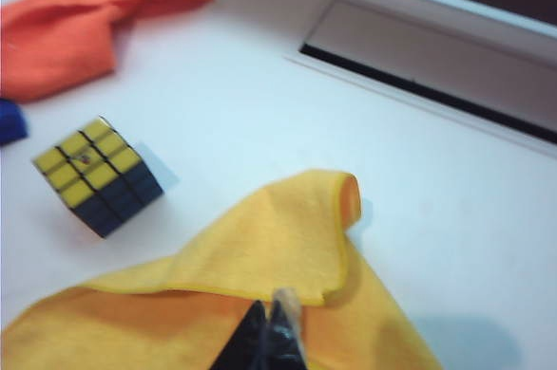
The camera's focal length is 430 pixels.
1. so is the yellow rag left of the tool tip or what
yes
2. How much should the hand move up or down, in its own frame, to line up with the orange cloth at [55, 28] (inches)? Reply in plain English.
It's 1.9 in down.
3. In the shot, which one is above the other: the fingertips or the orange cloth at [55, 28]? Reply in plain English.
The orange cloth at [55, 28] appears above the fingertips in the shot.
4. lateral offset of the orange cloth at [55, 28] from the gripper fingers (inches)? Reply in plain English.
Just about 9.8 in to the left.
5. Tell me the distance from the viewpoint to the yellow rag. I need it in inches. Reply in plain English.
About 11.9 in.
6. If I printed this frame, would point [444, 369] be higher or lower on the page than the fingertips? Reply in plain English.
In the frame, point [444, 369] appears lower than the fingertips.
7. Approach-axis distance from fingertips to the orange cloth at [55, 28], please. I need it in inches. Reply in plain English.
14.1 in from the fingertips.
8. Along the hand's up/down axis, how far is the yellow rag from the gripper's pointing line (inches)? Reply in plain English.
Go 7.0 in down.
